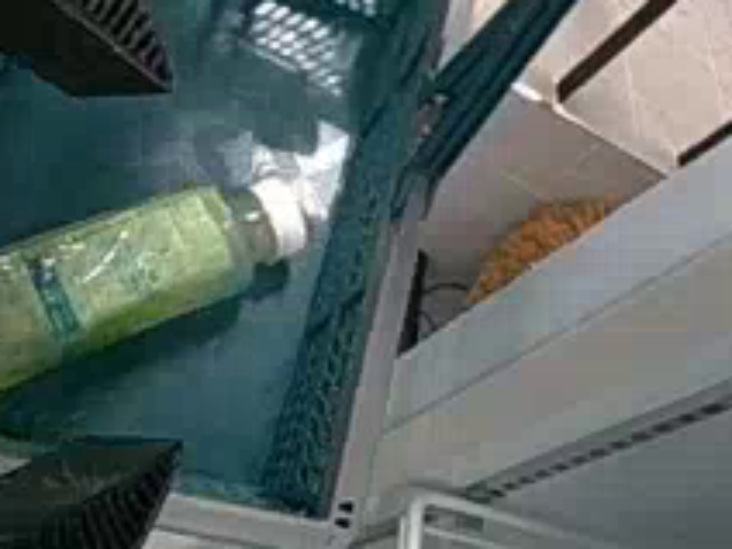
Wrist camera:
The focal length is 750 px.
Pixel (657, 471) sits thirty-nine centimetres from the camera.
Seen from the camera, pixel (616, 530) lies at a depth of forty-nine centimetres.
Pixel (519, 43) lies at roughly twenty-one centimetres from the camera.
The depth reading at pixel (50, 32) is sixteen centimetres.
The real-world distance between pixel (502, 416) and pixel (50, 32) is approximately twenty-six centimetres.
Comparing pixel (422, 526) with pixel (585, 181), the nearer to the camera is pixel (422, 526).
